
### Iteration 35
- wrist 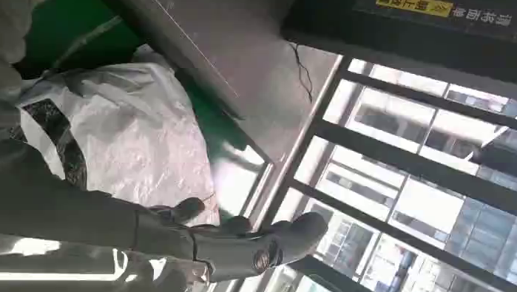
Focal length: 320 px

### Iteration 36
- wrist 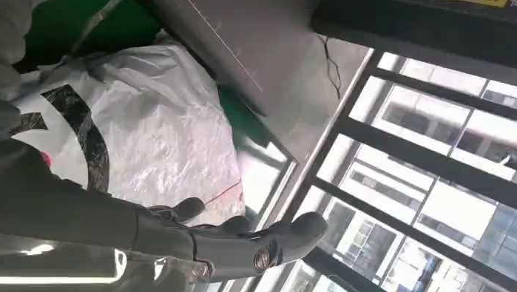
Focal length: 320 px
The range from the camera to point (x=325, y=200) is 2.92 m.
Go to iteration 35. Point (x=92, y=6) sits 0.31 m from the camera.
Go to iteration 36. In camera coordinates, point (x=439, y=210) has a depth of 2.58 m.
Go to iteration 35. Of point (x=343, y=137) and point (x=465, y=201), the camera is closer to point (x=465, y=201).
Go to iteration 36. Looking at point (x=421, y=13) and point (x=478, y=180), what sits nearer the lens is point (x=421, y=13).
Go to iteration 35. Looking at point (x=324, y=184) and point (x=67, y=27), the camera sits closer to point (x=67, y=27).
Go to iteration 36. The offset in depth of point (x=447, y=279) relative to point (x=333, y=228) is -0.41 m.
